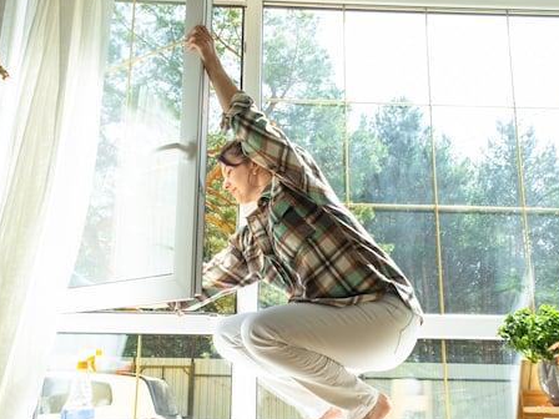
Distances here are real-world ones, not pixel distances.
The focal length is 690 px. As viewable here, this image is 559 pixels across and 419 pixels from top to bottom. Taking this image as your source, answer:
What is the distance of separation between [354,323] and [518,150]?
108cm

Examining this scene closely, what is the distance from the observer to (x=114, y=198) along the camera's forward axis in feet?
6.08

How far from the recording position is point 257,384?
2.17 m

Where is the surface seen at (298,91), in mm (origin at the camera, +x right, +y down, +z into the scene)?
(69, -416, 2438)

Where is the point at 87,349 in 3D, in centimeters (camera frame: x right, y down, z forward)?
(-59, 44, 218)

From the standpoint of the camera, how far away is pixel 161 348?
2174 millimetres

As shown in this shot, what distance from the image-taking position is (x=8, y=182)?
5.88 feet

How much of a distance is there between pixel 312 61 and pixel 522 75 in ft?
2.55

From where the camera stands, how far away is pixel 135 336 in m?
2.18

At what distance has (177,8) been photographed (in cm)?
190

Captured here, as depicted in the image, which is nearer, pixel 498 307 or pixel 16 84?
pixel 16 84

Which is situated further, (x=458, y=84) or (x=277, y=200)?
(x=458, y=84)

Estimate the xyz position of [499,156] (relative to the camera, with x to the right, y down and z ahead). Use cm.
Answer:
(78, -19, 241)

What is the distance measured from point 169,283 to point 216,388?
60 cm

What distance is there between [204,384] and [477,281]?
37.9 inches

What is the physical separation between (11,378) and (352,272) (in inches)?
33.7

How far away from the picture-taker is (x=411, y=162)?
7.84ft

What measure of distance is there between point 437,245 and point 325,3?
986 millimetres

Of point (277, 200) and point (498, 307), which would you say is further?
point (498, 307)

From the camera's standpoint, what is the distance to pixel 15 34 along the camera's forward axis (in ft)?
6.71

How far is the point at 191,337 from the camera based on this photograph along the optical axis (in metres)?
2.19
